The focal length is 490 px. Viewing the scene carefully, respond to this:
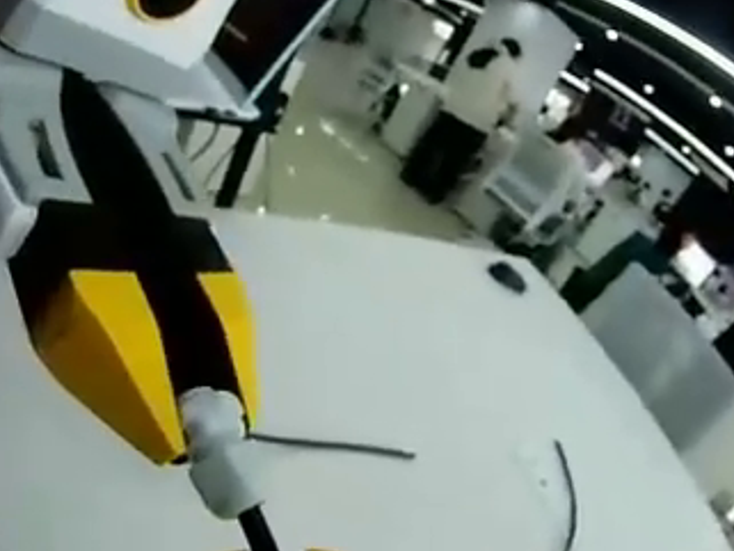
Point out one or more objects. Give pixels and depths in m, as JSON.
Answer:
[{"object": "gland", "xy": [213, 449], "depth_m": 0.103}]

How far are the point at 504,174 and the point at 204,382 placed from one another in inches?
128.78

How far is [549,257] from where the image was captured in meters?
3.498

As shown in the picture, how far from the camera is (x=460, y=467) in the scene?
50.4 centimetres

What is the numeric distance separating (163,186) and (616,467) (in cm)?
82.4

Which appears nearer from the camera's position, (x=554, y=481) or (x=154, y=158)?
(x=154, y=158)

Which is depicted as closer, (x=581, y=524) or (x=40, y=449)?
(x=40, y=449)

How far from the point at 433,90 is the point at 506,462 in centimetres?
396.8

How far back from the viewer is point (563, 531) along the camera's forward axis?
0.508 metres

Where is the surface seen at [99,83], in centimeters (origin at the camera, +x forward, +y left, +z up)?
(13.8, 8.7, 6.9)

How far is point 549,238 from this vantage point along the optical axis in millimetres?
3203

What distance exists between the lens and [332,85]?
4.929m

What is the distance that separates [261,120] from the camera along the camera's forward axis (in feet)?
2.385

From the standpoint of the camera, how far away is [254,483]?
10.4cm

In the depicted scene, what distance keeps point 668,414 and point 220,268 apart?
1.159 meters

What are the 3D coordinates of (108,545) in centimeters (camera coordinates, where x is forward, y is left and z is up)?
(25.1, 16.5, -18.1)

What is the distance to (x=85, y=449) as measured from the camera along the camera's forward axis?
0.296 metres

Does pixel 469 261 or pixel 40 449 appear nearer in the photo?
pixel 40 449
